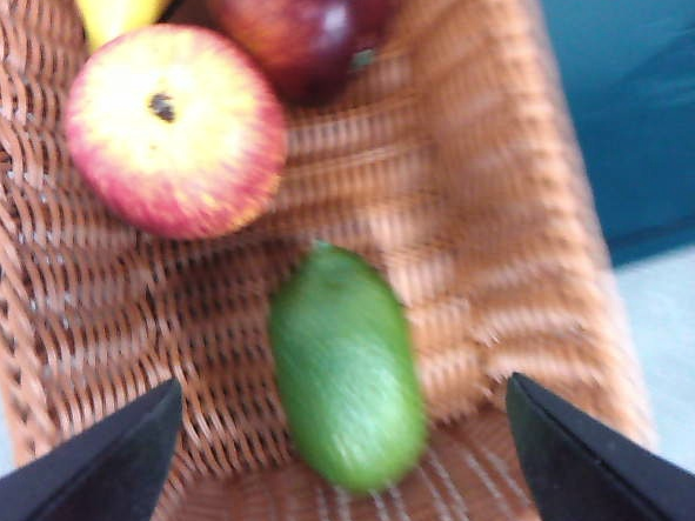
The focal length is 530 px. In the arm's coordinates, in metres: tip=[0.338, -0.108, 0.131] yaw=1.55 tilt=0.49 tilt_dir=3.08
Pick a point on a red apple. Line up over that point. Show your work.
Red apple: at (174, 131)
Where the gripper would land: (346, 376)
Error right in the picture ≈ -0.052 m
Error up in the picture ≈ 0.073 m
Picture right, in the arm's axes = (cos(yaw), sin(yaw)) = (cos(1.55), sin(1.55)) = (0.021, 1.000)
Picture up, in the arm's axes = (-sin(yaw), cos(yaw)) = (-1.000, 0.021)
Move = error right · picture right + error up · picture up = -0.052 · (0.021, 1.000) + 0.073 · (-1.000, 0.021) = (-0.074, -0.050) m
New position = tip + move = (0.338, -0.108) + (-0.074, -0.050) = (0.264, -0.158) m
Distance to move = √((-0.074)² + (-0.050)²) = 0.089 m
Lined up already (within 0.02 m)? 0.089 ≥ 0.02, so no
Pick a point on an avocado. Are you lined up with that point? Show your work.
Avocado: at (347, 386)
Where the gripper would land: (346, 376)
Error right in the picture ≈ 0.000 m
Error up in the picture ≈ -0.003 m
Picture right, in the arm's axes = (cos(yaw), sin(yaw)) = (cos(1.55), sin(1.55)) = (0.021, 1.000)
Picture up, in the arm's axes = (-sin(yaw), cos(yaw)) = (-1.000, 0.021)
Move = error right · picture right + error up · picture up = 0.000 · (0.021, 1.000) + (-0.003) · (-1.000, 0.021) = (0.003, 0.000) m
New position = tip + move = (0.338, -0.108) + (0.003, 0.000) = (0.341, -0.108) m
Distance to move = √(0.003² + 0.000²) = 0.003 m
Lined up (within 0.02 m)? 0.003 < 0.02, so yes
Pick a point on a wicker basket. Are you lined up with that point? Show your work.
Wicker basket: at (514, 273)
Where the gripper would land: (346, 376)
Error right in the picture ≈ 0.064 m
Error up in the picture ≈ 0.035 m
Picture right, in the arm's axes = (cos(yaw), sin(yaw)) = (cos(1.55), sin(1.55)) = (0.021, 1.000)
Picture up, in the arm's axes = (-sin(yaw), cos(yaw)) = (-1.000, 0.021)
Move = error right · picture right + error up · picture up = 0.064 · (0.021, 1.000) + 0.035 · (-1.000, 0.021) = (-0.034, 0.065) m
New position = tip + move = (0.338, -0.108) + (-0.034, 0.065) = (0.304, -0.043) m
Distance to move = √((-0.034)² + 0.065²) = 0.073 m
Lined up (within 0.02 m)? 0.073 ≥ 0.02, so no
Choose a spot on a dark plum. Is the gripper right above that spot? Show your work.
Dark plum: at (302, 26)
Where the gripper would land: (346, 376)
Error right in the picture ≈ -0.014 m
Error up in the picture ≈ 0.116 m
Picture right, in the arm's axes = (cos(yaw), sin(yaw)) = (cos(1.55), sin(1.55)) = (0.021, 1.000)
Picture up, in the arm's axes = (-sin(yaw), cos(yaw)) = (-1.000, 0.021)
Move = error right · picture right + error up · picture up = -0.014 · (0.021, 1.000) + 0.116 · (-1.000, 0.021) = (-0.116, -0.012) m
New position = tip + move = (0.338, -0.108) + (-0.116, -0.012) = (0.222, -0.120) m
Distance to move = √((-0.116)² + (-0.012)²) = 0.117 m
Lined up (within 0.02 m)? 0.117 ≥ 0.02, so no
